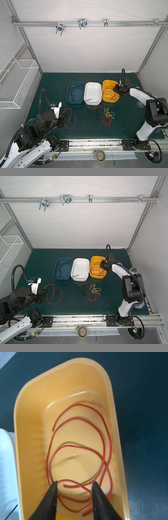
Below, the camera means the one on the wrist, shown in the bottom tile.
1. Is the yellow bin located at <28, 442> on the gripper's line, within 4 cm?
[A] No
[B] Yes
[A] No
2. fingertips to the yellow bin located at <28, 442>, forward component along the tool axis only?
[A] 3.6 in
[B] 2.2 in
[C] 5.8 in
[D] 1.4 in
[A] 3.6 in
